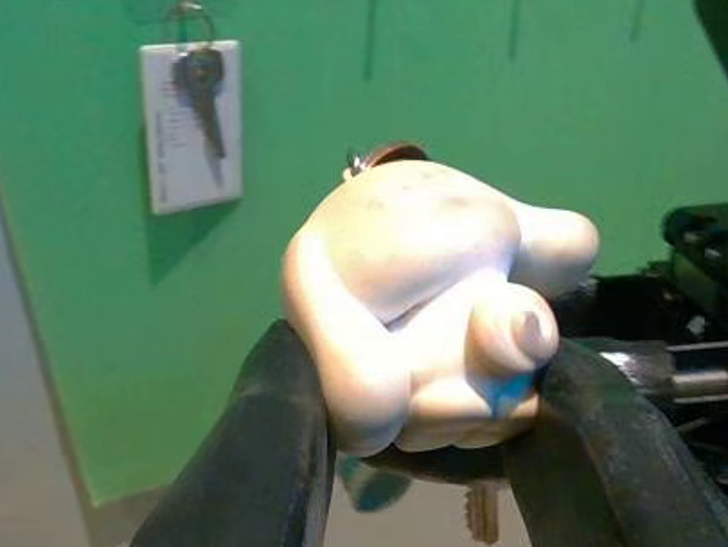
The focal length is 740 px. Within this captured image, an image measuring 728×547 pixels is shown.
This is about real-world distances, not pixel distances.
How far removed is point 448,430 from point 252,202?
0.343 m

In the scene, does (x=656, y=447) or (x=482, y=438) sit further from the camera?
(x=482, y=438)

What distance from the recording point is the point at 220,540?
0.199 feet

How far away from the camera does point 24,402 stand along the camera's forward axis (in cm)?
43.9

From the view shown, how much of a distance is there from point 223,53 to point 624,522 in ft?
1.143

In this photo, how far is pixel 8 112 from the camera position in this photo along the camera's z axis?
353 millimetres

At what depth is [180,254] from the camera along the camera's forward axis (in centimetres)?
41.8

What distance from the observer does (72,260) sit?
398 mm

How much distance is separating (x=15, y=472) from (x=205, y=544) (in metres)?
0.464

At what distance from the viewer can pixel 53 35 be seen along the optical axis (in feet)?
1.131

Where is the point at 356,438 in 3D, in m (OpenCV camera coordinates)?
(-0.001, 0.020, 0.087)

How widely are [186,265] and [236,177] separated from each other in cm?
6.0

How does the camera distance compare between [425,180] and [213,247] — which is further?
[213,247]

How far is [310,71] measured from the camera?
0.402m

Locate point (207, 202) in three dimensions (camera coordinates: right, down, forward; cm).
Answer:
(-8.4, -3.8, 40.3)

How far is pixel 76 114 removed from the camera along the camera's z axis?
363mm

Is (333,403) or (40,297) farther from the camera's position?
(40,297)

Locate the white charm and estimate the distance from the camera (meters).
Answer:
(414, 303), 0.092 meters
